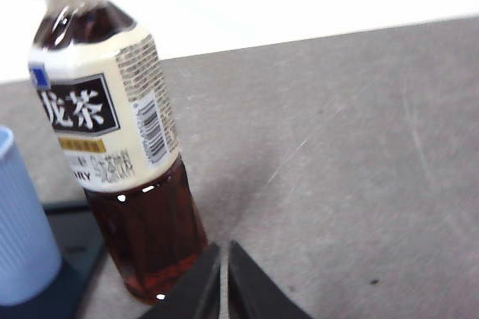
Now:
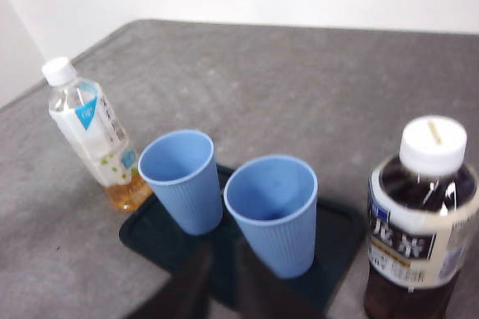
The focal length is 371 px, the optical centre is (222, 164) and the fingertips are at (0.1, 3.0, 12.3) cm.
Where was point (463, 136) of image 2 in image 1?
out of view
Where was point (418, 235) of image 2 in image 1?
[82, 82]
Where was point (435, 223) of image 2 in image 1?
[94, 56]
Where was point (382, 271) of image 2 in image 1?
[92, 186]
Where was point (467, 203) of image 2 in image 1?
[128, 30]
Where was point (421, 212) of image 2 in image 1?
[72, 45]
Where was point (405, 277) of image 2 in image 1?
[111, 173]
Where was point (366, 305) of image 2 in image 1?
[125, 282]
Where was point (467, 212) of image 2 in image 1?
[129, 39]
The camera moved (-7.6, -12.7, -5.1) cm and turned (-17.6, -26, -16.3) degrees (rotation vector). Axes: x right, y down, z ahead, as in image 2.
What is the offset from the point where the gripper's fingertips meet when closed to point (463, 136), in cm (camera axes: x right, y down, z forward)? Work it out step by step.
Same point in image 1: out of view, so can't triangulate
Depth ≈ 19.7 cm
Right of the camera = (x - centre x) * depth / focal length = (463 - 222) * 19.7 / 371 = 12.8 cm
Down from the camera = (y - centre y) * depth / focal length = (136 - 164) * 19.7 / 371 = -1.5 cm
Offset = (right, down, depth) - fingertips = (12.8, -1.5, 19.7) - (0.1, 3.0, 12.3) = (12.7, -4.5, 7.4) cm
Is that point where the fingertips would close? no
